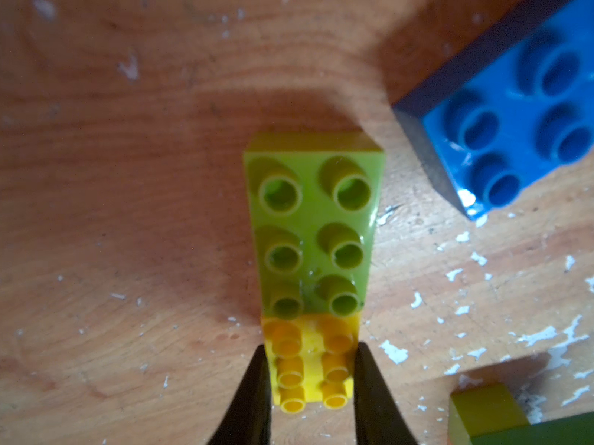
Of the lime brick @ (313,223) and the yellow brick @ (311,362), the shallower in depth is the lime brick.
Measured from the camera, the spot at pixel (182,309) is 102 millimetres away.
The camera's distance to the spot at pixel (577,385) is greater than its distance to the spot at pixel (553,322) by 29 millimetres.
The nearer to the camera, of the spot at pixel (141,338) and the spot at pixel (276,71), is the spot at pixel (276,71).
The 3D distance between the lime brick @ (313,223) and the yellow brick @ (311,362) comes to 54 millimetres.
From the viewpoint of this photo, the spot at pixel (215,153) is 73 millimetres away.
